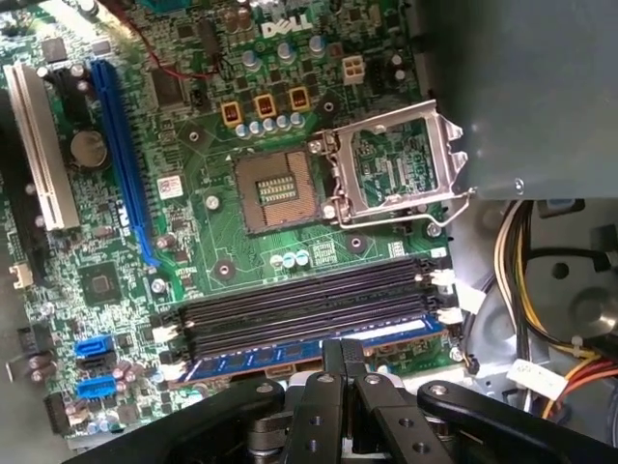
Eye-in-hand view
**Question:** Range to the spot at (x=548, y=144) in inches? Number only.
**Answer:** 4.7

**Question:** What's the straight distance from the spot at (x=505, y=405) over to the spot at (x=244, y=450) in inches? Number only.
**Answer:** 2.8

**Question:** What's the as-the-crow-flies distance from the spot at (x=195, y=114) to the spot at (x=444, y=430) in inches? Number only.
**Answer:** 7.4

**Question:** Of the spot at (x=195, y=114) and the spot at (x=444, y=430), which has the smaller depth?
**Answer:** spot at (x=444, y=430)

